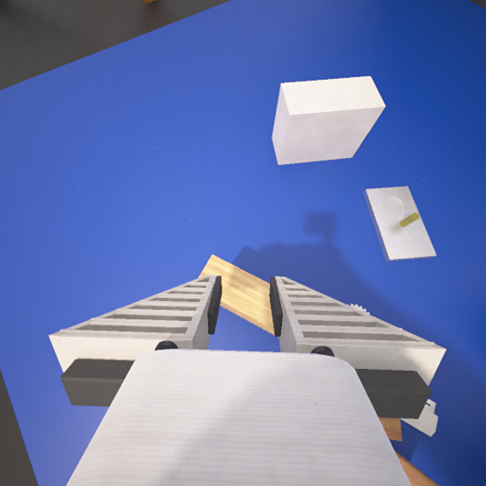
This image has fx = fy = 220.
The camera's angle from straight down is 21 deg.
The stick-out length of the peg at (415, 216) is 2 cm.
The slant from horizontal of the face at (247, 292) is 0 deg.
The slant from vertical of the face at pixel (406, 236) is 90 deg.
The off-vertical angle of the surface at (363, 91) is 90 deg.
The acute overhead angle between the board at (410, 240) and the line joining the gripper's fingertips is 83 deg.
